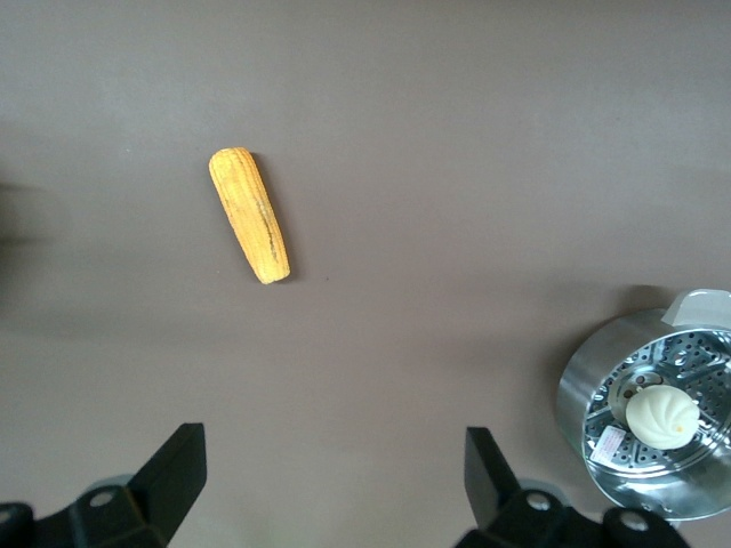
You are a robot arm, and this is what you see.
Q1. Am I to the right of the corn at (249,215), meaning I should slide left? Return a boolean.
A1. True

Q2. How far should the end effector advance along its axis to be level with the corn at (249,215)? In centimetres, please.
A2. About 32.5 centimetres

